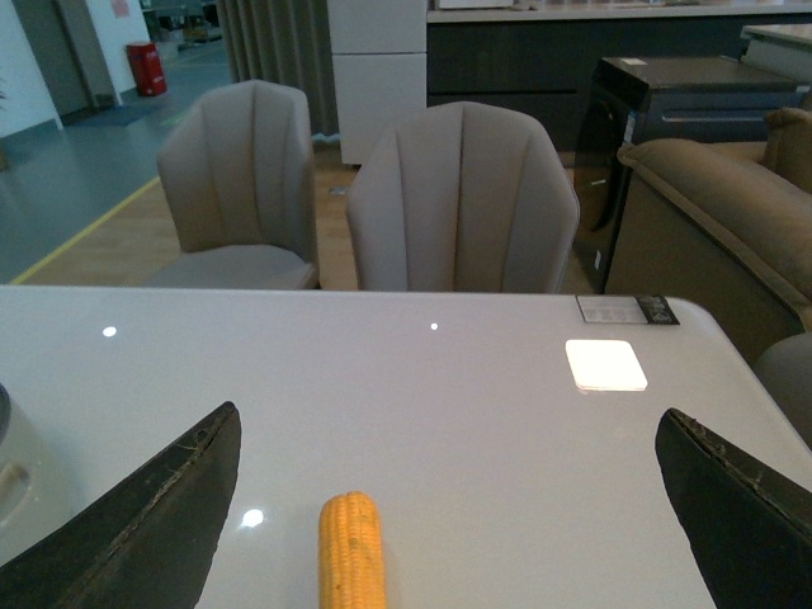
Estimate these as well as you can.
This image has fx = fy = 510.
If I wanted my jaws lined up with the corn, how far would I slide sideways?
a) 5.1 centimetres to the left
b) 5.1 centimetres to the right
a
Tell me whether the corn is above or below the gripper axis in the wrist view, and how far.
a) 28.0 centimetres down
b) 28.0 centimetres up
a
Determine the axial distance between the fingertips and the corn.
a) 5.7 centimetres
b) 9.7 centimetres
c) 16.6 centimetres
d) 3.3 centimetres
c
